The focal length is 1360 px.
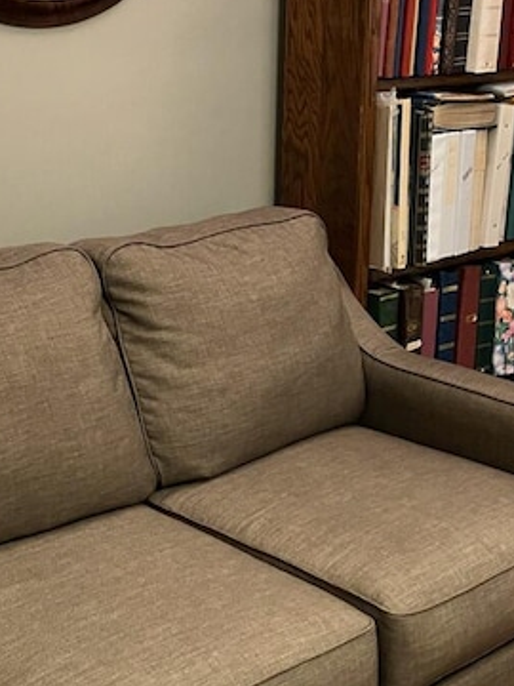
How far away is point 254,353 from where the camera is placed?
251 centimetres

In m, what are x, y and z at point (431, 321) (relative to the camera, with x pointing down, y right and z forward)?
(-0.05, 0.41, 3.18)

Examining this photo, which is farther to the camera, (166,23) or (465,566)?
(166,23)

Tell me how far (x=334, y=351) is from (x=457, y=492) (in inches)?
16.4

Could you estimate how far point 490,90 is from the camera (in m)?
3.20

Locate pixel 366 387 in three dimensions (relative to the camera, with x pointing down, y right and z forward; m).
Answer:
(0.09, 0.22, 2.76)

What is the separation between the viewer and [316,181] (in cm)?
301

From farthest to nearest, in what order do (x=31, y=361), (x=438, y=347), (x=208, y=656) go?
(x=438, y=347), (x=31, y=361), (x=208, y=656)

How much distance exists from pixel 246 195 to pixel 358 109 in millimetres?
366

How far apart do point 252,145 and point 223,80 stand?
0.57 ft

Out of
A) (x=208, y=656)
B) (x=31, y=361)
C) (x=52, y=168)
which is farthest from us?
(x=52, y=168)

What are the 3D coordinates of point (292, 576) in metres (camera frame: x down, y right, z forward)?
(0.36, 0.05, 2.13)

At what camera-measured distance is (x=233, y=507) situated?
2333 millimetres

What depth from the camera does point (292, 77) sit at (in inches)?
118

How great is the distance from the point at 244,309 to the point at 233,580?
0.61 m

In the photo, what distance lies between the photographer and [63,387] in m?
2.24

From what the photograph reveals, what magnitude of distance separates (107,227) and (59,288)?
1.79 feet

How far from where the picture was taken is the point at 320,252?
2.74 meters

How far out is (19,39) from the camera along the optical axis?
258 centimetres

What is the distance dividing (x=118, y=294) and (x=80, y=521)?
1.35ft

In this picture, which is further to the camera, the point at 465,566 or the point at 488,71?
the point at 488,71

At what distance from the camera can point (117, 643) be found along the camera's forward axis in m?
1.87
